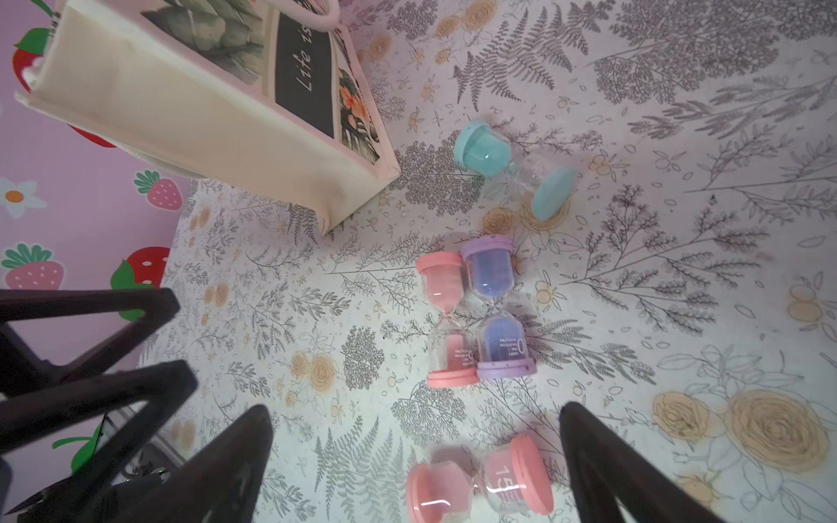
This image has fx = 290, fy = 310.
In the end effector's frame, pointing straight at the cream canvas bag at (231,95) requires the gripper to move up.
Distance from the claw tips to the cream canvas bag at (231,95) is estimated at 25.0 cm.
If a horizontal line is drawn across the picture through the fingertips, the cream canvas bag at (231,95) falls above it.
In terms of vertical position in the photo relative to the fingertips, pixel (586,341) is further up.
